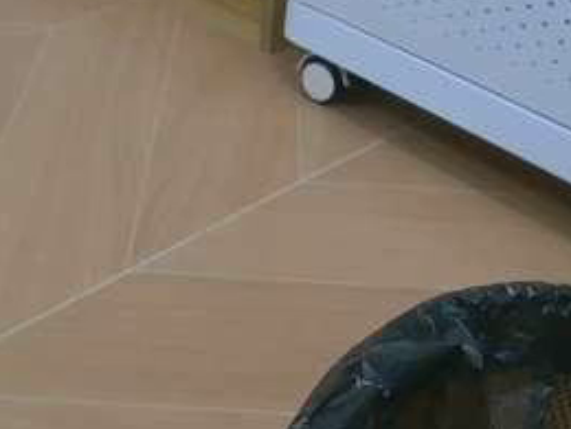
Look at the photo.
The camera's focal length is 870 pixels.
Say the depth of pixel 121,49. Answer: Roughly 98.0 centimeters
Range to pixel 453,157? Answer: Roughly 85.2 centimeters
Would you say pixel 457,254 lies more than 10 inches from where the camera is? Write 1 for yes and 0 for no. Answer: 1
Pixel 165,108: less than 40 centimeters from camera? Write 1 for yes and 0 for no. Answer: 0
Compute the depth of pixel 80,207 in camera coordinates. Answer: Roughly 74.3 centimeters
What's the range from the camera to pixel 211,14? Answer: Roughly 105.7 centimeters
